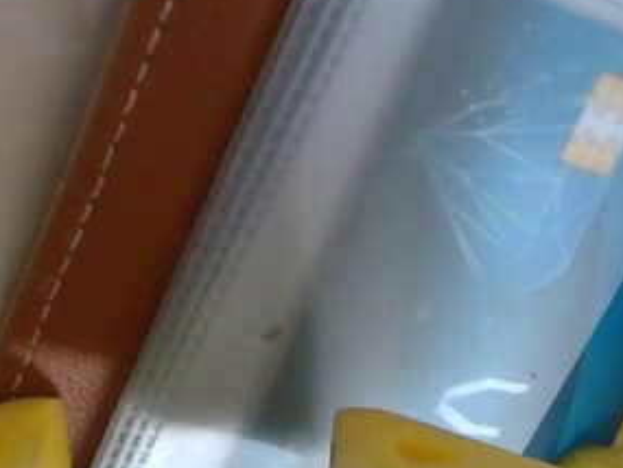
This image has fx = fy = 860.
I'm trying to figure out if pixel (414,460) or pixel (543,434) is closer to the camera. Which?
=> pixel (414,460)
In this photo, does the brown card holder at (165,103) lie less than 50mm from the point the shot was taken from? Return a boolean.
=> False
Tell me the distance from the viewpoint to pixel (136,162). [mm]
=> 82
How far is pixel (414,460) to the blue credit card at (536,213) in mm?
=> 33
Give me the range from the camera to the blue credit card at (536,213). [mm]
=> 101
